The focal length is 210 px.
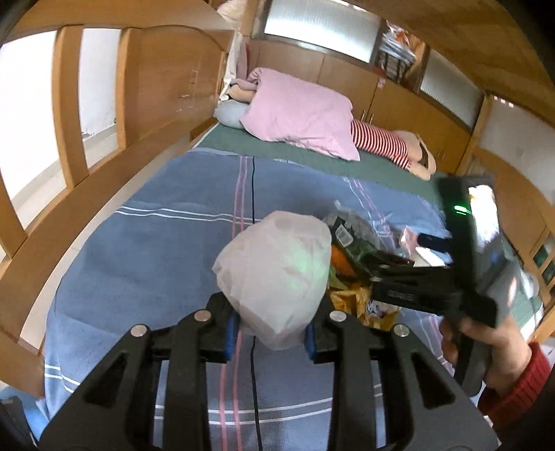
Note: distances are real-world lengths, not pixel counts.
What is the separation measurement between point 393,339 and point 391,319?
208 mm

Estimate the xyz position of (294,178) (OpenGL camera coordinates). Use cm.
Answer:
(6.6, 11.6, -54.3)

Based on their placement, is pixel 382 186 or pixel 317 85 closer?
pixel 382 186

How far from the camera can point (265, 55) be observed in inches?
39.05

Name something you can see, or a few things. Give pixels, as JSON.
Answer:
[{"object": "green light", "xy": [460, 210]}, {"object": "red ribbed knit cuff", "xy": [519, 389]}]

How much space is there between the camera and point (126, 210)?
1.079 ft

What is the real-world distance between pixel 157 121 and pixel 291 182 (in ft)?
1.185

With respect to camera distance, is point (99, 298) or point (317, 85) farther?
point (317, 85)

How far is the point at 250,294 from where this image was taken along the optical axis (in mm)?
83

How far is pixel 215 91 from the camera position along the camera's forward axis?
0.750m

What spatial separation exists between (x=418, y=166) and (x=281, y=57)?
3.328ft

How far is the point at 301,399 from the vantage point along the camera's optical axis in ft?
0.563

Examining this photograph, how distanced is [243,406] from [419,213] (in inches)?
27.53

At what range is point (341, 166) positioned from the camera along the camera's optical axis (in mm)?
710

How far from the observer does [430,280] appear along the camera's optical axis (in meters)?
0.130

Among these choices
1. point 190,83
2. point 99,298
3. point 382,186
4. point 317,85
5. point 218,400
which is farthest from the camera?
point 317,85

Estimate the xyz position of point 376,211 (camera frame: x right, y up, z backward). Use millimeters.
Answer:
(282, 32, -511)

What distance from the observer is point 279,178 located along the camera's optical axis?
525 millimetres
